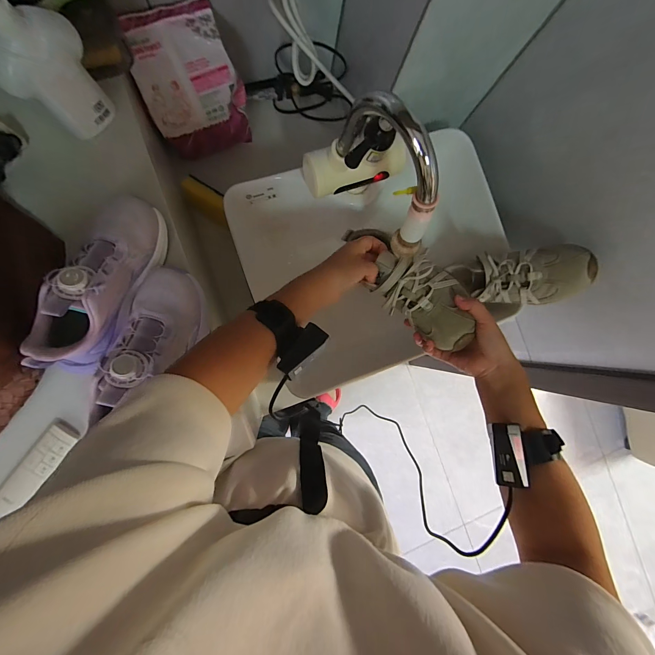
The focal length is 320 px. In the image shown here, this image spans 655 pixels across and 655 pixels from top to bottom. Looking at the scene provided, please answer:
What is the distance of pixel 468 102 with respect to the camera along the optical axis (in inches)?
24.20

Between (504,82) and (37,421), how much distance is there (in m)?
0.907

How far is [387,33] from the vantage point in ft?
1.817

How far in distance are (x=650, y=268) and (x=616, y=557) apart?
2.017 meters

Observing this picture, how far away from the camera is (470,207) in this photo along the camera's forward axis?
2.055 feet

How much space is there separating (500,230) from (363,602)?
601 mm

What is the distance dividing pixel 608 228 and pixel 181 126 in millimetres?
716

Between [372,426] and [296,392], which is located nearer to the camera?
[296,392]

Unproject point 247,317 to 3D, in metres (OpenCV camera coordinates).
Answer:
(-0.090, -0.011, 0.358)

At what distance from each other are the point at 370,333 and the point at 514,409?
16.81 inches

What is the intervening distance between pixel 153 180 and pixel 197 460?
39.9cm

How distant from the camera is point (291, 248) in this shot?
0.637 meters

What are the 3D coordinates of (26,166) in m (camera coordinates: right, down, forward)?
(-0.410, -0.219, 0.433)

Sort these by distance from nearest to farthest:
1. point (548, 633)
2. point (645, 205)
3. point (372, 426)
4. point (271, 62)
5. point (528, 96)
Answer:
point (548, 633), point (645, 205), point (528, 96), point (271, 62), point (372, 426)

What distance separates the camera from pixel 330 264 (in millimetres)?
426

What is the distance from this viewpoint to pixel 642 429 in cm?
150.6

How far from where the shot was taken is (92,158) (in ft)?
1.491

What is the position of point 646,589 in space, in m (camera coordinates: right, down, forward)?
(1.584, 1.303, 1.556)

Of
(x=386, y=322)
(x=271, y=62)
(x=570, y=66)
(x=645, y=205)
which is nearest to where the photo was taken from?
(x=645, y=205)

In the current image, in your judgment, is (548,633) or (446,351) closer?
(548,633)

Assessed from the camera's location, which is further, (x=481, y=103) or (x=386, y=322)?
(x=386, y=322)

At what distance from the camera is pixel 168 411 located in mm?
262

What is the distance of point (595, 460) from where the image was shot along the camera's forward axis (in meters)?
1.614
